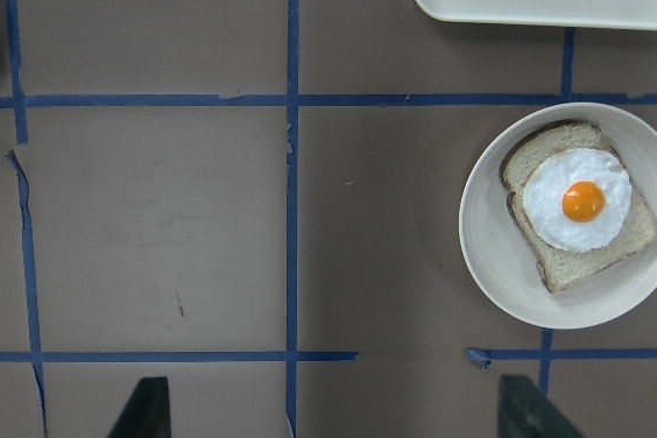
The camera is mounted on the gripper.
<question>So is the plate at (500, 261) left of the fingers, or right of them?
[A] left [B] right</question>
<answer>B</answer>
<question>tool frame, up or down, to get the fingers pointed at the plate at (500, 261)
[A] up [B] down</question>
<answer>B</answer>
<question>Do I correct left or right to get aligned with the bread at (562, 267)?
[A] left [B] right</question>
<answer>B</answer>
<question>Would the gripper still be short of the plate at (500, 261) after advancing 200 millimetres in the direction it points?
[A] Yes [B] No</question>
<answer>A</answer>
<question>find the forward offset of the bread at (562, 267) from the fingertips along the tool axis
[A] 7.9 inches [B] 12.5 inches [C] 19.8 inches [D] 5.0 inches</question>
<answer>B</answer>
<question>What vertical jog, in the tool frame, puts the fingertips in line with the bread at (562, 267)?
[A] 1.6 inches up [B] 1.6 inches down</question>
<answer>B</answer>
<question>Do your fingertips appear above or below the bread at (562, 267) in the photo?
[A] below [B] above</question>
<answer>A</answer>
